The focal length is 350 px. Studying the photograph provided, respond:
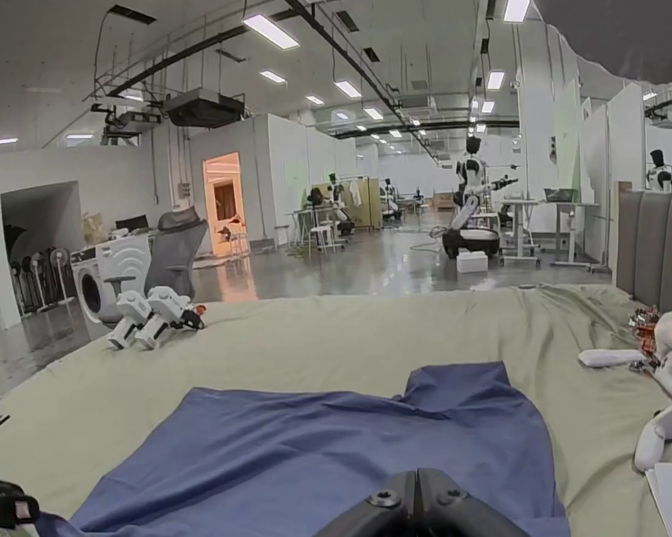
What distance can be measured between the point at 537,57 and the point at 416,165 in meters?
3.233

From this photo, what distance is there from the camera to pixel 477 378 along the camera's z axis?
1.755 feet

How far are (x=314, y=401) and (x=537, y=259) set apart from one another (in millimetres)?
3889

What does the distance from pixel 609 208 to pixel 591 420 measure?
10.953 ft

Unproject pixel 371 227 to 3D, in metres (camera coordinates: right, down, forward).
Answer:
(0.719, -0.841, 7.201)

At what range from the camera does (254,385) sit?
0.700 metres

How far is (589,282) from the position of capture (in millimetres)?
2547

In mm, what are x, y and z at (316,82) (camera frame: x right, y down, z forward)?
(-617, -4128, 7240)

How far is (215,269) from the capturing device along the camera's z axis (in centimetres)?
606.1

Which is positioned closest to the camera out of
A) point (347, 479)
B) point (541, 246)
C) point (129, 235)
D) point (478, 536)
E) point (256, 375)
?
point (478, 536)

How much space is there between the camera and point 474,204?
4.046 metres

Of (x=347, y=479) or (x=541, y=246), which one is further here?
(x=541, y=246)

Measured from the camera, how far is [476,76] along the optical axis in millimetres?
6341

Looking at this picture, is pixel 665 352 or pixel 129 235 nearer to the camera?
pixel 665 352

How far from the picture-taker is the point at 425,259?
443.3cm

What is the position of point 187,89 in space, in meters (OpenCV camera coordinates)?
(-3.439, -3.962, 6.877)

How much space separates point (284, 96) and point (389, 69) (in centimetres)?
239.5

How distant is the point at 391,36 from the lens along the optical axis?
6.581 m

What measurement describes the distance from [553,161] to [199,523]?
20.222ft

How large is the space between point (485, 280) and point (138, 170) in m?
7.442

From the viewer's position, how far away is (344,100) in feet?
24.047

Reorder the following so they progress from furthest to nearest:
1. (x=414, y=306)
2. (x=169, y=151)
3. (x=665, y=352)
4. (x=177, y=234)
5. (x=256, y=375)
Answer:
(x=169, y=151) > (x=177, y=234) > (x=414, y=306) > (x=256, y=375) > (x=665, y=352)

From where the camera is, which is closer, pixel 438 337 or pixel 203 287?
pixel 438 337
